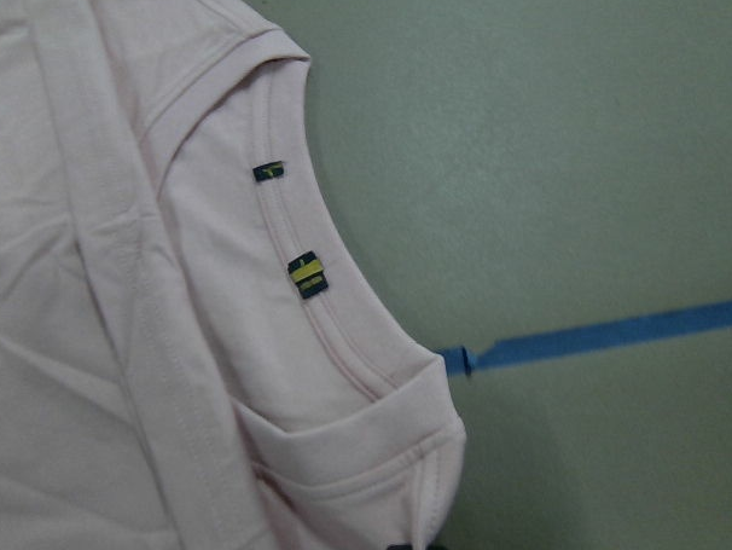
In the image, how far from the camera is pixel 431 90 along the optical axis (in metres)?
0.24

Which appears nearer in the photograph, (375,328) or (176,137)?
(375,328)

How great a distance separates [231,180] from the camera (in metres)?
0.22

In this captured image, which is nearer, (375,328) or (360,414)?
(360,414)

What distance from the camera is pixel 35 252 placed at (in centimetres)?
20.9

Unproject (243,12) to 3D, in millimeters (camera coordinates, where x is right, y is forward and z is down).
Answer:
(-55, 251, -118)

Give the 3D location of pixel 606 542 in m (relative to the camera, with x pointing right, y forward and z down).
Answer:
(0.077, 0.178, 0.086)

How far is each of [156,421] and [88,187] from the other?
96 millimetres

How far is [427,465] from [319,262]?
83 mm

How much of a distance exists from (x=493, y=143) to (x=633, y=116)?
0.204 feet

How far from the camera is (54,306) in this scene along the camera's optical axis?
203mm

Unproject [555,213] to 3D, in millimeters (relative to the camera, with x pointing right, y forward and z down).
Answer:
(75, 222, -25)

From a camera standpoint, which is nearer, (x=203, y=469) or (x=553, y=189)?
(x=203, y=469)

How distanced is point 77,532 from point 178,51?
19.1 cm

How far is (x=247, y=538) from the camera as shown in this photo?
0.17 m

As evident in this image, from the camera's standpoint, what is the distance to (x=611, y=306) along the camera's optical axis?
0.679 feet

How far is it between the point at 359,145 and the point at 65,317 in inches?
5.14

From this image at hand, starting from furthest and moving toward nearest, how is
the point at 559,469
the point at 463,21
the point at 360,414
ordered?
the point at 463,21
the point at 559,469
the point at 360,414

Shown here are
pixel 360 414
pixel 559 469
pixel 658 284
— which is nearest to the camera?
pixel 360 414

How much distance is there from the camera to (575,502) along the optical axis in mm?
183

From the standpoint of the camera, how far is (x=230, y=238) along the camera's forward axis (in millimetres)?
213

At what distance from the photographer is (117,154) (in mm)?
221

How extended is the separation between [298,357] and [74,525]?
0.09m
